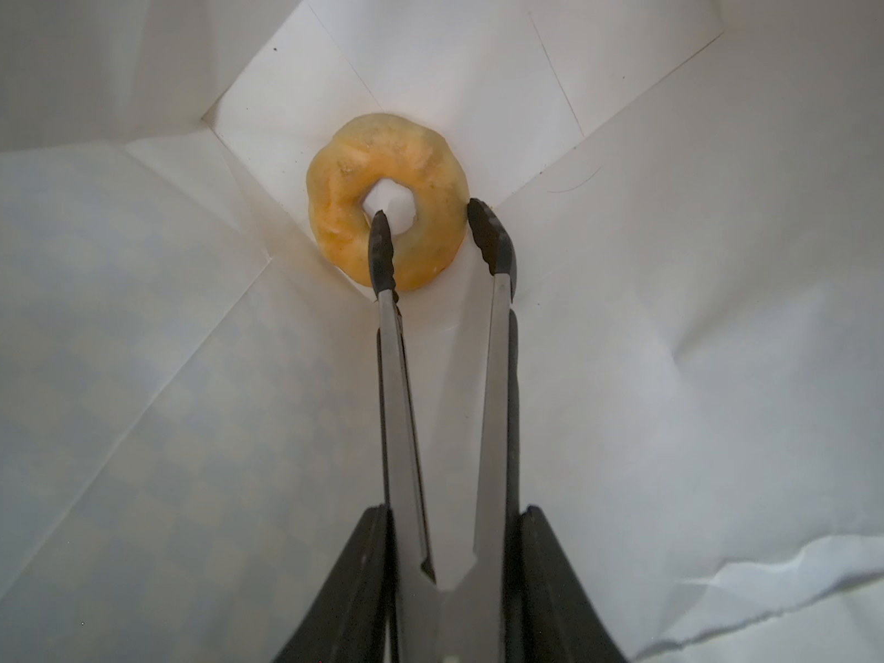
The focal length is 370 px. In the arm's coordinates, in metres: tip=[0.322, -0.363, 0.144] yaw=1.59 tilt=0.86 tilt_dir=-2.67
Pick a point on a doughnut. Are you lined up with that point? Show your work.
Doughnut: pixel (380, 146)
Where the gripper would land if lowered straight down: (449, 535)
Offset right in the image ~ -0.048 m
Offset up in the image ~ 0.148 m
Image right, in the arm's axes = (cos(yaw), sin(yaw)) = (cos(1.59), sin(1.59)) = (-0.019, 1.000)
Image up, in the arm's axes = (-sin(yaw), cos(yaw)) = (-1.000, -0.019)
Move = offset right * image right + offset up * image up = -0.048 * (-0.019, 1.000) + 0.148 * (-1.000, -0.019) = (-0.147, -0.051) m
Target = tip + move = (0.322, -0.363) + (-0.147, -0.051) = (0.175, -0.414) m
Length of the move = sqrt((-0.147)**2 + (-0.051)**2) = 0.156 m
Lined up (within 0.02 m)? 0.156 >= 0.02, so no
